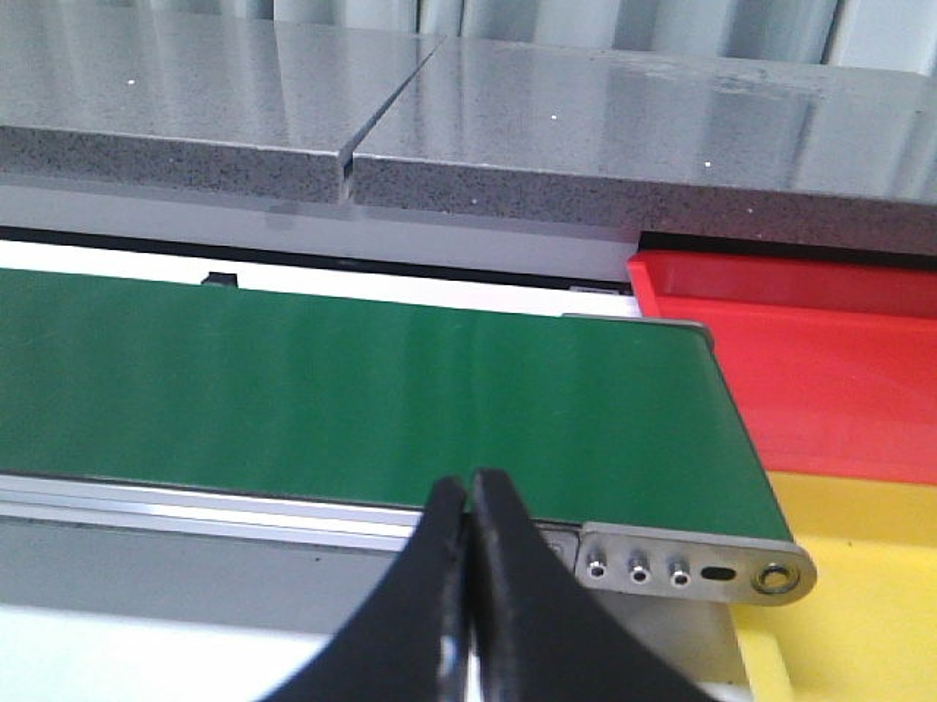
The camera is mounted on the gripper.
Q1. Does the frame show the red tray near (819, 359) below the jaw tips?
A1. No.

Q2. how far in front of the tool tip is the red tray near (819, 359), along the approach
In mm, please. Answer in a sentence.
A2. To be level with the red tray near (819, 359), the gripper must still advance 358mm.

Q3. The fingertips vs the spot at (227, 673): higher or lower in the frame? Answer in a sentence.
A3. The fingertips are higher in the frame.

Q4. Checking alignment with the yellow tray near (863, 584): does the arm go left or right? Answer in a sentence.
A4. Relative to my fingers, the yellow tray near (863, 584) is on my right.

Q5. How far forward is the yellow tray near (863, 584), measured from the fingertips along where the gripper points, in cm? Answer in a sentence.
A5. To be level with the yellow tray near (863, 584), the gripper must still advance 16.6cm.

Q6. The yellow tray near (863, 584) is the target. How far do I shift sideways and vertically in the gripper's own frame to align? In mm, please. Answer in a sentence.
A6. The alignment correction needed for the yellow tray near (863, 584) in the tool frame is 172mm to the right and 146mm down.

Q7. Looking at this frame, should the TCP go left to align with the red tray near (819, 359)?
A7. No.

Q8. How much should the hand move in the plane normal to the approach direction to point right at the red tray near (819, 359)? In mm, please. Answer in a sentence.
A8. In the gripper's own frame, pointing the fingers straight at the red tray near (819, 359) calls for a shift of 235mm to the right and 117mm down.

